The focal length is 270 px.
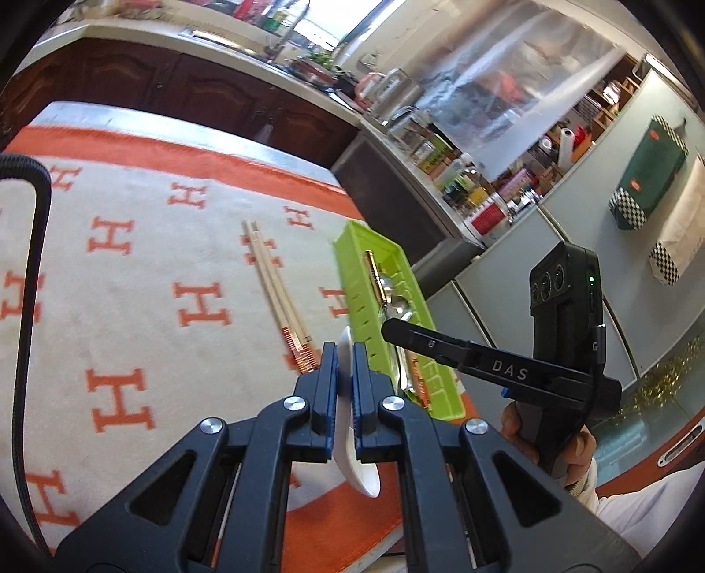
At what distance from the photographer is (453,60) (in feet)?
3.240

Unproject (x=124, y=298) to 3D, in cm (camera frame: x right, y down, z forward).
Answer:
(-17.7, 1.8, 16.3)

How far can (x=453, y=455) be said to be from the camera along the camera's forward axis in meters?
0.064

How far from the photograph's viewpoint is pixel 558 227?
519 millimetres

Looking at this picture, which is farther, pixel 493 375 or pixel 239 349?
pixel 239 349

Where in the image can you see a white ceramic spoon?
[356,467]

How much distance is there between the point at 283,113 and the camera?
80.8cm

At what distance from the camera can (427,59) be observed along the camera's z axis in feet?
3.567

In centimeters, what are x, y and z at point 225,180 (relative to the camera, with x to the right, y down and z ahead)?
(-17.0, -13.6, 34.2)

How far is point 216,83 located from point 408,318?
836 mm

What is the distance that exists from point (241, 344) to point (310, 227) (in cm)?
23.4

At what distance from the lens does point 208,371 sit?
18.1 centimetres

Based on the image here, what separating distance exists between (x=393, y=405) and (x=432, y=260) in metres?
0.745

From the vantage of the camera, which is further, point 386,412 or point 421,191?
point 421,191

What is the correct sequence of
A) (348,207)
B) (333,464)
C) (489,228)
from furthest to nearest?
(489,228), (348,207), (333,464)

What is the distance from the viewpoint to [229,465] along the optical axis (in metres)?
0.062

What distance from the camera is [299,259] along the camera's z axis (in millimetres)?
341

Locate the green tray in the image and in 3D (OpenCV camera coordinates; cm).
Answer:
[357,282], at (1.5, 0.8, 33.7)

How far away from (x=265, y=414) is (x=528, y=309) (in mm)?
714
